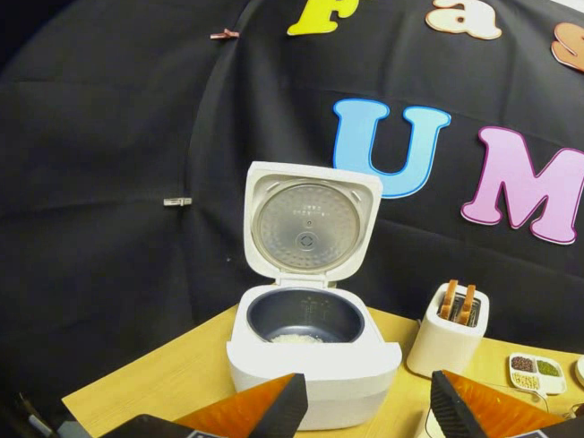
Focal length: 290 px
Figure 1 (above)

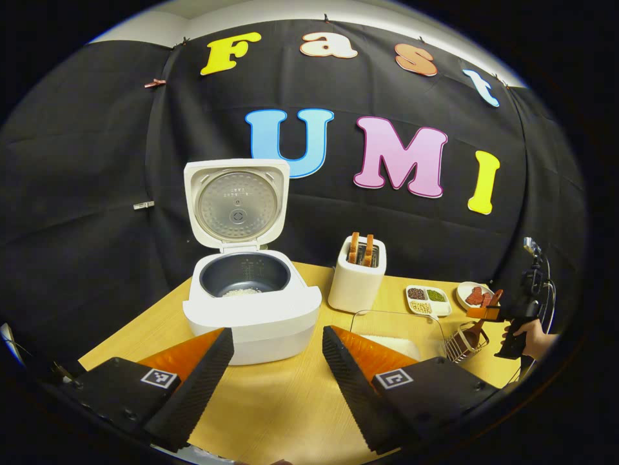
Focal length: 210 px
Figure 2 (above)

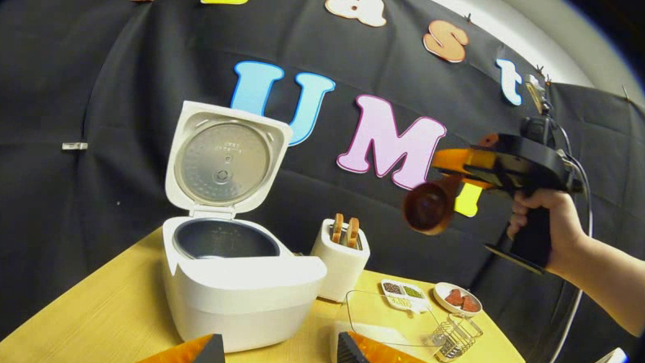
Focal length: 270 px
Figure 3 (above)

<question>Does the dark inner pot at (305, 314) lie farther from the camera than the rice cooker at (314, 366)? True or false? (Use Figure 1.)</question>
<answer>true</answer>
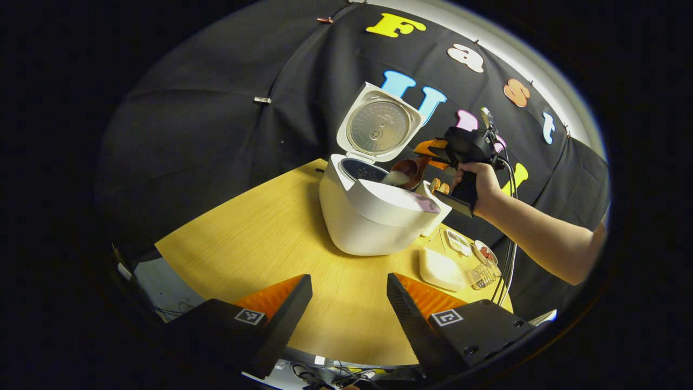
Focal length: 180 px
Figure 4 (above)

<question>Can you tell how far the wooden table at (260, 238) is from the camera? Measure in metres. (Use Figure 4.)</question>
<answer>It's about 0.320 metres away.</answer>
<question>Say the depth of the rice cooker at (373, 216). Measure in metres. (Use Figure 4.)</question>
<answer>I'd estimate 0.288 metres.</answer>
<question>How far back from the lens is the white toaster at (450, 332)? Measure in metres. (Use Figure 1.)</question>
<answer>About 0.403 metres from the camera.</answer>
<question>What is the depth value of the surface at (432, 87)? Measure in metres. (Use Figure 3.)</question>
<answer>That's 0.848 metres.</answer>
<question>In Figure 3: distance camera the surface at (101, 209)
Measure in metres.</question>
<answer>Somewhere near 0.655 metres.</answer>
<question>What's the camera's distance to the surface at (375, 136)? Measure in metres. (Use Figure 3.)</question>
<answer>Looks like 0.853 metres.</answer>
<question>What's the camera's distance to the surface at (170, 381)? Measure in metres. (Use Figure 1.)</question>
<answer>0.423 metres from the camera.</answer>
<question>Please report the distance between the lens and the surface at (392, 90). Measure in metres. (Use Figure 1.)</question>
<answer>The surface at (392, 90) sits about 0.692 metres away.</answer>
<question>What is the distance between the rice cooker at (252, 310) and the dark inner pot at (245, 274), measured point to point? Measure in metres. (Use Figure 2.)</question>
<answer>Around 0.260 metres, point to point.</answer>
